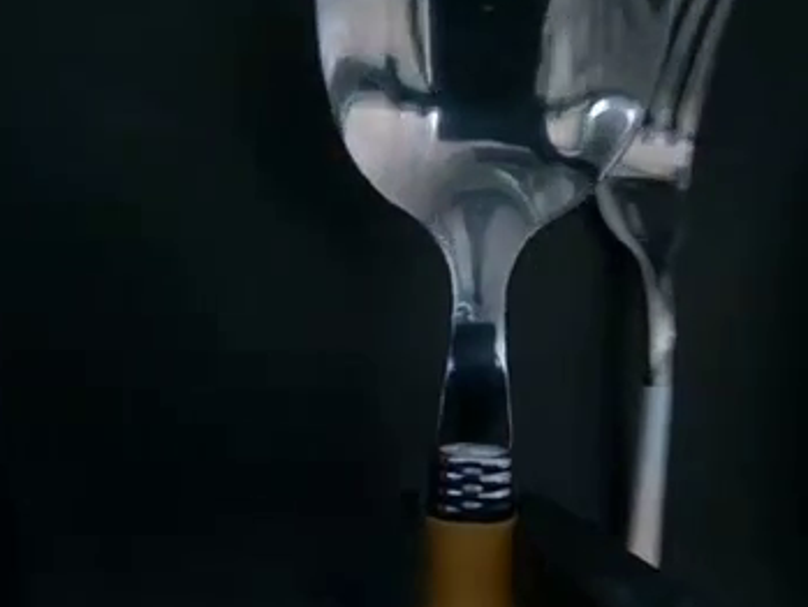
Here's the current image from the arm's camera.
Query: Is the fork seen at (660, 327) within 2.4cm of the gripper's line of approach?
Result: nope
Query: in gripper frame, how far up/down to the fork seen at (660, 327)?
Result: up by 2.1cm
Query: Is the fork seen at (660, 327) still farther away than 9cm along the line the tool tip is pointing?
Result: nope
